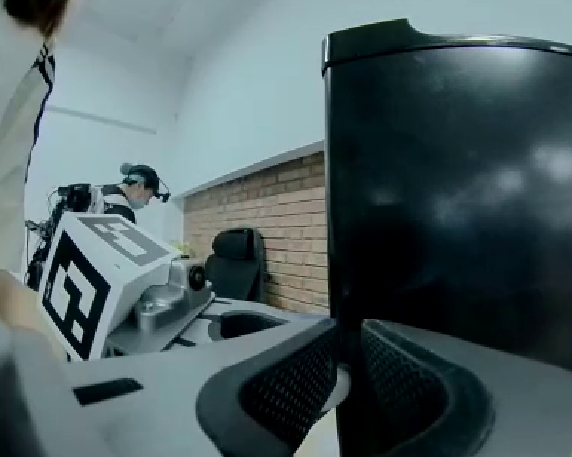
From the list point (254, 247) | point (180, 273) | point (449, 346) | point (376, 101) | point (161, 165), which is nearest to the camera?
point (449, 346)

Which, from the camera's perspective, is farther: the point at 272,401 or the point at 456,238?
the point at 456,238

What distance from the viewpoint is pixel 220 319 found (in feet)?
0.545

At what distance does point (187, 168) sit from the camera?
191.5 centimetres

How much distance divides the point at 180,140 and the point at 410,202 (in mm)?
2515

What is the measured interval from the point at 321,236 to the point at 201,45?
9.030ft

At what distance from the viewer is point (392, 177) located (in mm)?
111

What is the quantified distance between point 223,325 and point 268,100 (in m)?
1.158

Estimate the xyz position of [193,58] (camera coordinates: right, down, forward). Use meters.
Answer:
(-1.228, -1.984, 2.314)

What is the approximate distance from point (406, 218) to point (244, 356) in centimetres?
10.0

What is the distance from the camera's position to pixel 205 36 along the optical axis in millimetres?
2120

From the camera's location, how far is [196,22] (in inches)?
79.05

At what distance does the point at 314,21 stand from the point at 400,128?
47.11 inches

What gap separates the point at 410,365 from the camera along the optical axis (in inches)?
2.74

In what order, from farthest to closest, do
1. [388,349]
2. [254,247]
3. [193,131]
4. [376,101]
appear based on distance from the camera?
[193,131]
[254,247]
[376,101]
[388,349]

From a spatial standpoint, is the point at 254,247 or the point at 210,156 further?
the point at 210,156

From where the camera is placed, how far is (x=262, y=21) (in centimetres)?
120.4

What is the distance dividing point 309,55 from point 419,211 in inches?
42.25

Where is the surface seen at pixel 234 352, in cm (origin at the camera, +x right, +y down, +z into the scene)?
(-2.0, 4.4, 7.8)

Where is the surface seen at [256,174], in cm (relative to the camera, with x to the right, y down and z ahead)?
(-18.5, -32.2, 135.6)

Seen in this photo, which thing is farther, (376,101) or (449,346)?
(376,101)

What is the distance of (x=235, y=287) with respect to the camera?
3.939 feet

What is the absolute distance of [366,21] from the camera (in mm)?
629
